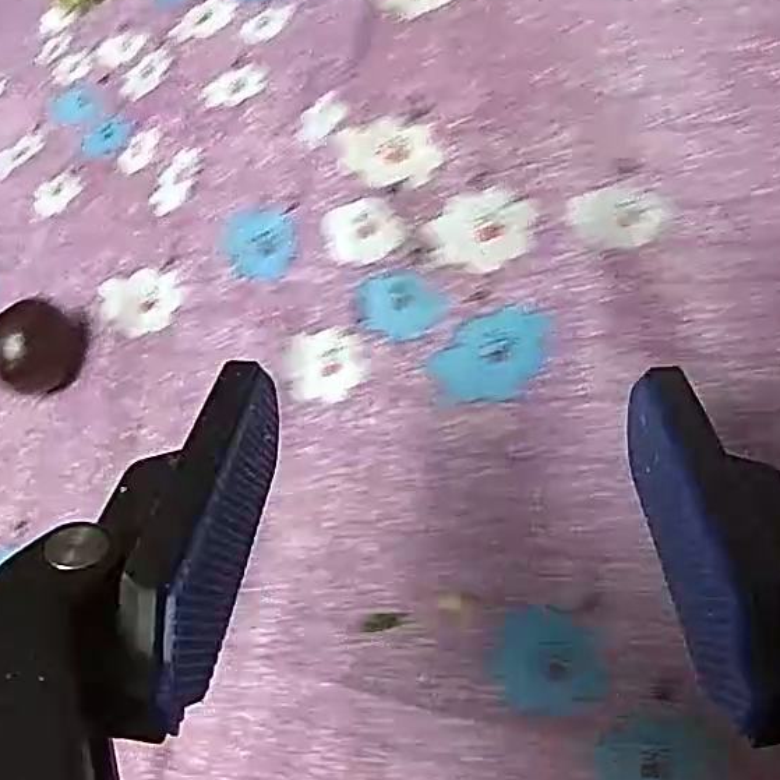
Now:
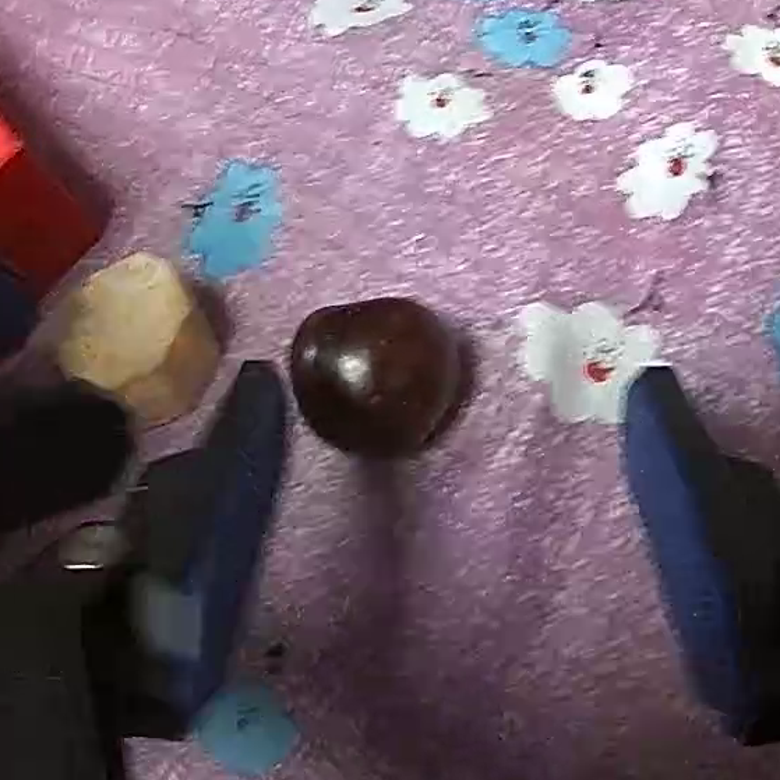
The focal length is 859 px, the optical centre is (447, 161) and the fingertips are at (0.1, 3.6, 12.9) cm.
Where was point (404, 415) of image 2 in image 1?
[41, 358]
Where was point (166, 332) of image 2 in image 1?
out of view
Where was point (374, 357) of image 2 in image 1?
[24, 335]
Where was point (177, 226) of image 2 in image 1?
out of view
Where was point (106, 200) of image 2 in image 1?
out of view
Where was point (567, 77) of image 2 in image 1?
[125, 151]
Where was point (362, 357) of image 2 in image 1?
[18, 338]
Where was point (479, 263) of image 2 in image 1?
[82, 271]
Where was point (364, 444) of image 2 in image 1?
[39, 388]
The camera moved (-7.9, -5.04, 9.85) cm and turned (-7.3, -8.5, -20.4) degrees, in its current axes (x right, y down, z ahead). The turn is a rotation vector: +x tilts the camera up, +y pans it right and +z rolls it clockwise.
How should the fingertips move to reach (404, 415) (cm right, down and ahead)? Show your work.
Same point in image 1: (41, 358)
Lens distortion: significant, but it mostly cancels in the depth
Corrected for the turn = (41, 358) rotated by (7.3, 8.5, 20.4) degrees = (168, 119)
Shift in y = 119 - 415 = -296 px
Pixels from centre = 119 - 161 = -42 px
Depth = (focal length · move down - pixels from centre · move ahead) / shift = (859 · (-5.04) - (-42) · 9.85) / (-296) = (-4329.36 - (-413.7)) / (-296) = -3915.66 / (-296) = 13.2 cm
Right of the camera = (x - centre x) · depth / focal length = (404 - 447) · 13.2 / 859 = -0.7 cm
Down from the camera = (y - centre y) · depth / focal length = (415 - 161) · 13.2 / 859 = 3.9 cm
From the fingertips = (right, down, depth) - fingertips = (-0.7, 3.9, 13.2) - (0.1, 3.6, 12.9) = (-0.8, 0.3, 0.3) cm
Is that point where the fingertips would close? yes
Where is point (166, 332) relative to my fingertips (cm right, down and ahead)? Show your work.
Same point in image 1: out of view, so can't triangulate
Estimated depth ≈ 14.9 cm
Right of the camera ≈ -5.1 cm
Down from the camera ≈ 3.1 cm
From the fingertips = (right, down, depth) - fingertips = (-5.1, 3.1, 14.9) - (0.1, 3.6, 12.9) = (-5.2, -0.5, 2.0) cm
Is that point where the fingertips would close? no
